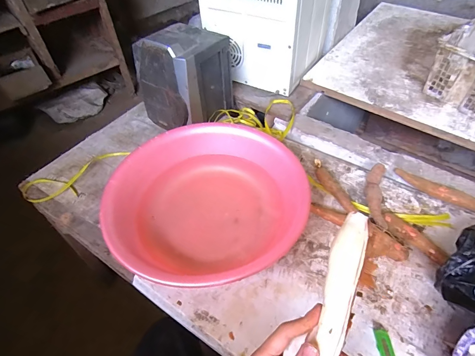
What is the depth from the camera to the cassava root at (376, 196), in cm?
71.0
